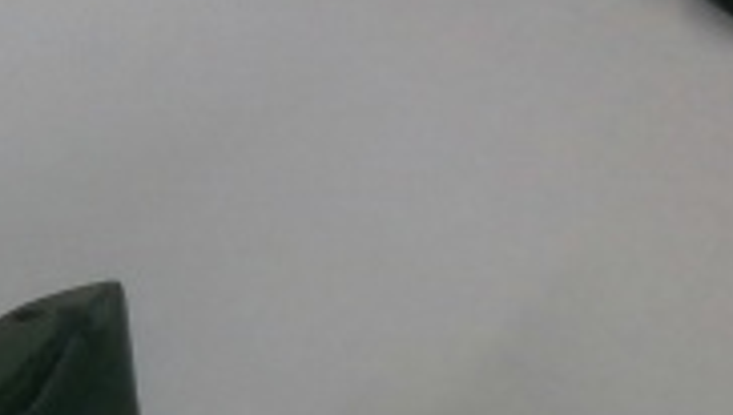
Along the viewing direction, how far away is pixel column 396, row 372?
154 mm
Give an estimate of the distance between pixel column 70, row 167 and pixel column 396, row 372.
76 mm
Is it pixel column 453, row 18 or pixel column 283, row 147 that's closer to the camera?
pixel column 283, row 147
